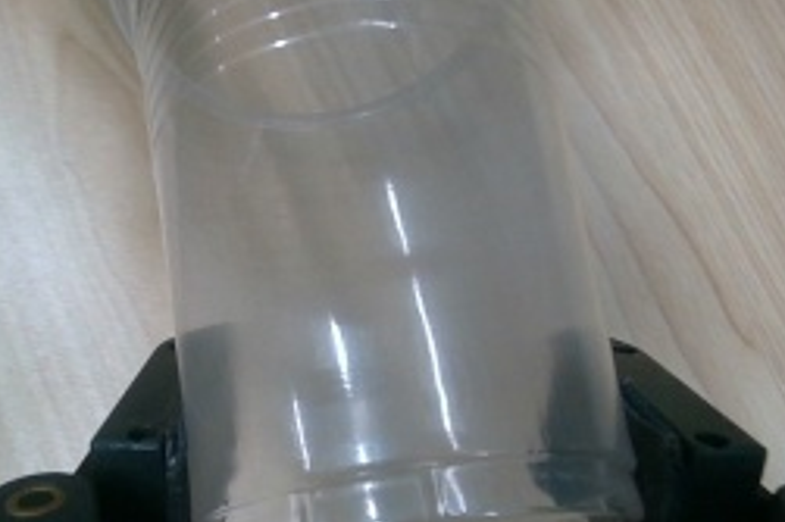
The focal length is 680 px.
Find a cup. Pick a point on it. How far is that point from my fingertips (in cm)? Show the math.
Where the fingertips would meet: at (377, 388), depth ≈ 11.2 cm
Cup: at (405, 417), depth ≈ 6.9 cm
Forward = object depth - fingertip depth = 6.9 - 11.2 = -4.3 cm
Right of the fingertips ≈ -0.1 cm
Down from the fingertips ≈ 0.0 cm
Total distance = √(forward² + right² + down²) = √((-4.3)² + (-0.1)² + 0.0²) = 4.3 cm
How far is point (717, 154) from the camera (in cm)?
17.8
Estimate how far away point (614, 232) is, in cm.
17.5
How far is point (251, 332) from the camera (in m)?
0.07
